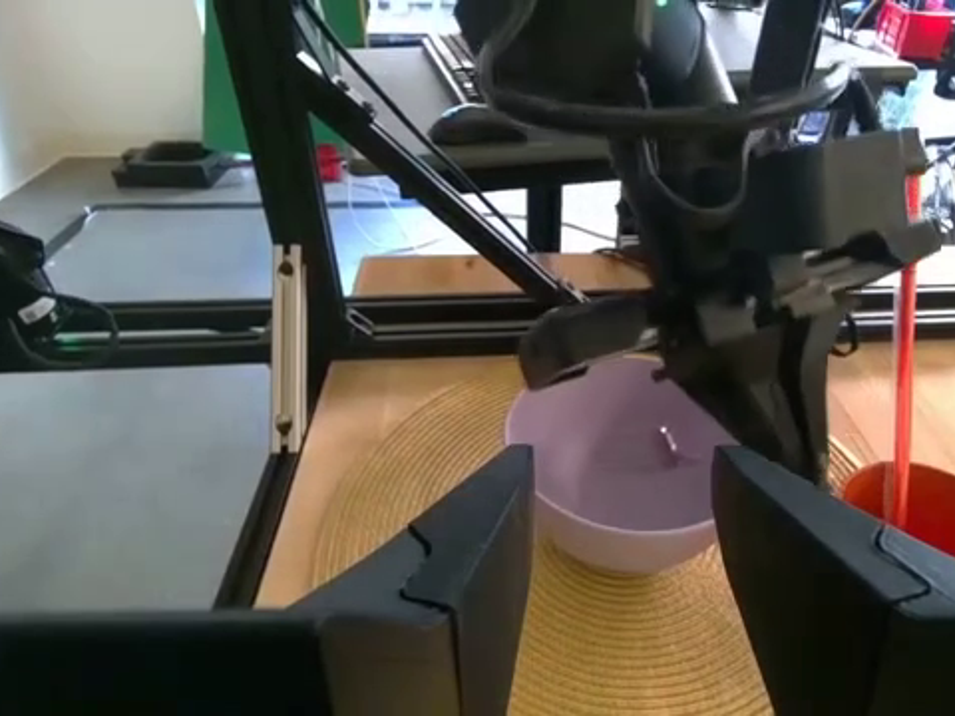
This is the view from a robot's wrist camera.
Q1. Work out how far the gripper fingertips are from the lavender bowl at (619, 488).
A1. 0.322 metres

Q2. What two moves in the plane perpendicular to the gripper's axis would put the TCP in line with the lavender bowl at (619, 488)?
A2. right by 0.020 metres, then down by 0.173 metres

